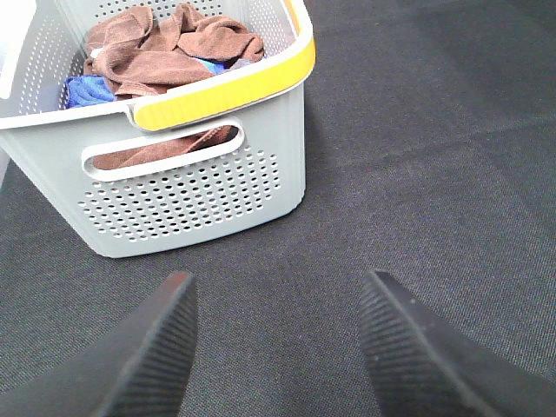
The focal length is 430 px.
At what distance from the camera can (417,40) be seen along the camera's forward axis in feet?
2.09

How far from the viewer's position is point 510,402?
0.200ft

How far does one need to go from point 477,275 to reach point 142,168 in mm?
303

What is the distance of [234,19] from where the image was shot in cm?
61.0

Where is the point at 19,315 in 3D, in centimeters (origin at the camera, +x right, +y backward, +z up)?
(-23.9, -40.3, -11.8)

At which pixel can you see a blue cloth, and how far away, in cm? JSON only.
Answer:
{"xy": [85, 89], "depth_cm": 49.0}

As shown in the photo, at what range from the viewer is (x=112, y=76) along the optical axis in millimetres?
435

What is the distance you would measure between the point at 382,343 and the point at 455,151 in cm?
42.5

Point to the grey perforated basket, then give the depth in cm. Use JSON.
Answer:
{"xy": [192, 200], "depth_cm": 37.6}

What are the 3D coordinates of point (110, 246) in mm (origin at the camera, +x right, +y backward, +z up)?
(-157, -409, -54)

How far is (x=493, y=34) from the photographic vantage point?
24.77 inches

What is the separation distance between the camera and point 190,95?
0.29 metres

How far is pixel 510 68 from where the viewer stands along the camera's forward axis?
57.4 cm

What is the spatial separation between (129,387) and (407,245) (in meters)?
0.37

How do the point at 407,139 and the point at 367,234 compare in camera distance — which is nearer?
the point at 367,234

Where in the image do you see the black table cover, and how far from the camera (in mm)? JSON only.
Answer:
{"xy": [417, 174], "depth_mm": 470}

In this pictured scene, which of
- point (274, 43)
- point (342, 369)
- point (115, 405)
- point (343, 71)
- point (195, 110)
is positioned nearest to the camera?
point (115, 405)

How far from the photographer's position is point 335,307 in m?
0.38

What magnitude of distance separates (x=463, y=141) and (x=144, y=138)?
0.36 meters

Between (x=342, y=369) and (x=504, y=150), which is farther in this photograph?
(x=504, y=150)

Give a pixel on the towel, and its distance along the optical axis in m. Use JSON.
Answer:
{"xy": [152, 61], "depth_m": 0.469}
